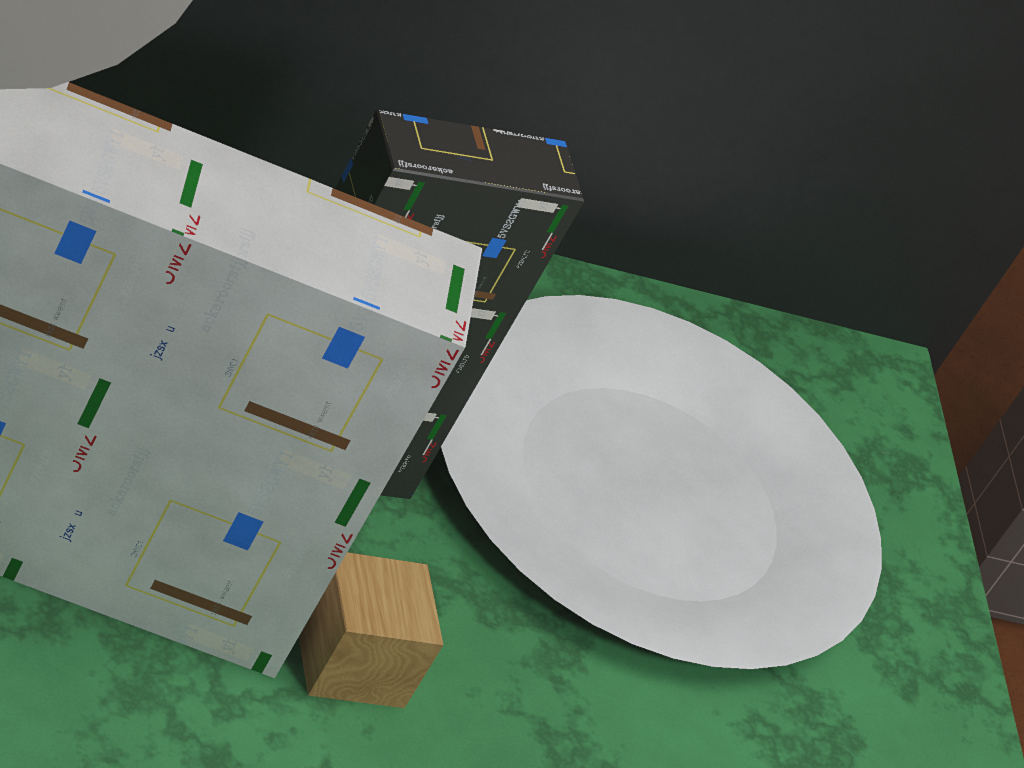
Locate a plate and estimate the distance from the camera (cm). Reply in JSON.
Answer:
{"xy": [666, 486], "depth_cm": 165.2}

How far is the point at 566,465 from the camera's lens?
1.634 m

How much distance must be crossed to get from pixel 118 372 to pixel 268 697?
0.163 metres

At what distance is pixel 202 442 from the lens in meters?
1.404

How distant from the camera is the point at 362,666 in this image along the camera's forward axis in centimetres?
147.7

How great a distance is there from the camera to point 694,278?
1.757 metres

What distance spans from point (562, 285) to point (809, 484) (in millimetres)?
148

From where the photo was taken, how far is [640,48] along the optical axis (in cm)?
165.3

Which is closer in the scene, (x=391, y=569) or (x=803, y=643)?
(x=391, y=569)

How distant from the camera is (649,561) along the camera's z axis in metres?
1.614

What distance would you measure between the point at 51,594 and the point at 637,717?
0.825 ft

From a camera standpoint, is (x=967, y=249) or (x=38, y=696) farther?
(x=967, y=249)

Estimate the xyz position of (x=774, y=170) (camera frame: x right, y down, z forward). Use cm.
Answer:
(11.9, -9.7, 171.2)

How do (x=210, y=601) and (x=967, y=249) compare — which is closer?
(x=210, y=601)

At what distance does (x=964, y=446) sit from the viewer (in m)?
2.850

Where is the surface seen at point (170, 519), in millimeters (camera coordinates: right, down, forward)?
(-129, 51, 1432)

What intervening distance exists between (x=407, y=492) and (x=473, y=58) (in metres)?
0.201

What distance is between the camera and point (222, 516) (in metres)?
1.428
